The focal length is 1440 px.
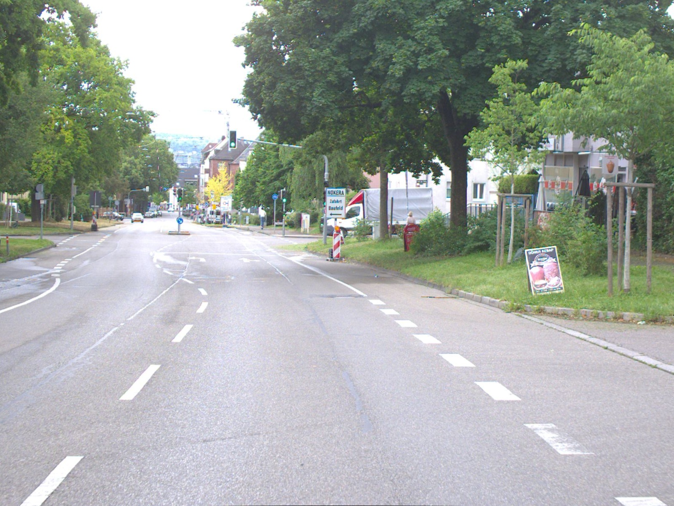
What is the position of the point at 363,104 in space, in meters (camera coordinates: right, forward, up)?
(0.93, 50.36, 5.14)

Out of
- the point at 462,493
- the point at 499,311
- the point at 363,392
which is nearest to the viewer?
the point at 462,493

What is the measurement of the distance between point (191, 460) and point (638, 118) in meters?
15.8

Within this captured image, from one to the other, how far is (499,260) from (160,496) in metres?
30.8

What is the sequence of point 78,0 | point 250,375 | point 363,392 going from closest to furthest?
point 363,392, point 250,375, point 78,0

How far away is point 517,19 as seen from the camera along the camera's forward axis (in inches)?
1620

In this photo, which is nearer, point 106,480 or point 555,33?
point 106,480

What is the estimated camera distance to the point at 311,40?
46.9m

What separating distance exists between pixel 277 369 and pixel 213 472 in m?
6.23

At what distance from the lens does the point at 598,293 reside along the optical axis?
81.1 feet

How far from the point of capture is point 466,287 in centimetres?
3159

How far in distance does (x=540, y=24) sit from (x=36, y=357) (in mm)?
31530

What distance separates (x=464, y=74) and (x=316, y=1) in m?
4.90

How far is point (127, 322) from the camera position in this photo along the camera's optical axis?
22.0m

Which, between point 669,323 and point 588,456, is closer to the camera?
point 588,456

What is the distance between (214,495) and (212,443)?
6.43 ft

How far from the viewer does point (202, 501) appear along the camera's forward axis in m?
8.12

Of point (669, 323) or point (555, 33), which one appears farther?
point (555, 33)

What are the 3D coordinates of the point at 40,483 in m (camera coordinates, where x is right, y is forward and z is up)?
(-1.79, 8.69, -1.37)

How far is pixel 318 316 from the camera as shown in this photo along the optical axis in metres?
23.8

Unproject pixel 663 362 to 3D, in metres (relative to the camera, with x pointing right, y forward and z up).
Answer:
(3.59, 15.90, -1.19)

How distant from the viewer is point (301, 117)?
50.9 m

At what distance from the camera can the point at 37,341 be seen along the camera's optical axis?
1828cm
